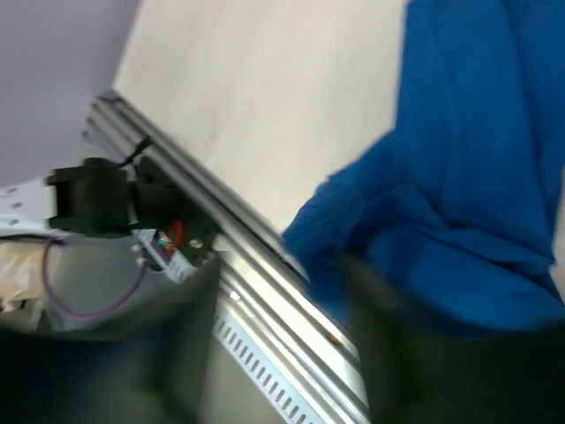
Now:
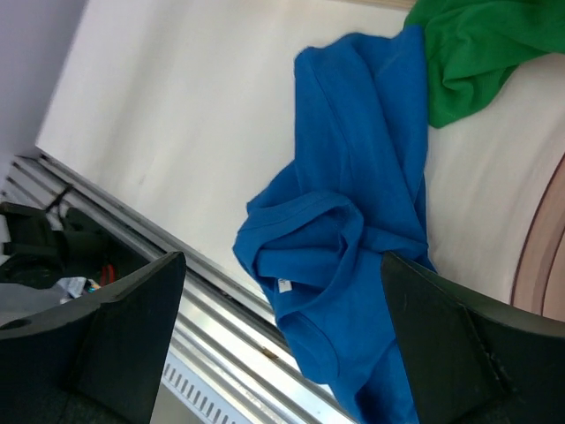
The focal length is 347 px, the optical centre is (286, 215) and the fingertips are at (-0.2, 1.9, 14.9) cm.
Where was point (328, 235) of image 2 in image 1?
[412, 237]
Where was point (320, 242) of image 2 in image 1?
[400, 244]
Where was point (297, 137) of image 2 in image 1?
[401, 107]
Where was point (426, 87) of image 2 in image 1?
out of view
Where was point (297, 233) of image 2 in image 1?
[375, 228]
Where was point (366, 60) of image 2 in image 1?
[509, 7]
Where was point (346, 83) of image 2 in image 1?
[475, 39]
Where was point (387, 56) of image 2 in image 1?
[542, 2]
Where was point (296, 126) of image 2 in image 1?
[400, 92]
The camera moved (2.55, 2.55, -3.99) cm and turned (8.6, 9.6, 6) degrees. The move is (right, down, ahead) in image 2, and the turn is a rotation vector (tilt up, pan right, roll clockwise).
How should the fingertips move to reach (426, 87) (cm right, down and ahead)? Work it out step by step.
Match in image 1: out of view, so can't triangulate
Depth ≈ 30.7 cm
Right of the camera ≈ 12.6 cm
Down from the camera ≈ -11.5 cm
From the fingertips = (right, down, depth) − fingertips = (12.6, -11.5, 30.7) − (-0.2, 1.9, 14.9) = (12.8, -13.4, 15.8) cm
Between the fingers? no
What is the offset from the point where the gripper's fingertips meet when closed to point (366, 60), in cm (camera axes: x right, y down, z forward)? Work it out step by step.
Match in image 1: (509, 7)
Lens distortion: small
Without the rotation = (509, 7) rotated by (-8.6, -9.6, -6) degrees = (405, 69)
Disparity in x = 405 − 366 = 39 px
Pixels from centre = 405 − 286 = 119 px
Depth = (focal length × move right − pixels from centre × move ahead) / disparity = (347 × 2.55 − 119 × (-3.99)) / 39 = (884.85 − (-474.81)) / 39 = 1359.66 / 39 = 34.9 cm
Right of the camera ≈ 8.2 cm
Down from the camera ≈ -15.8 cm
From the fingertips = (right, down, depth) − fingertips = (8.2, -15.8, 34.9) − (-0.2, 1.9, 14.9) = (8.4, -17.7, 20.0) cm
Between the fingers? no
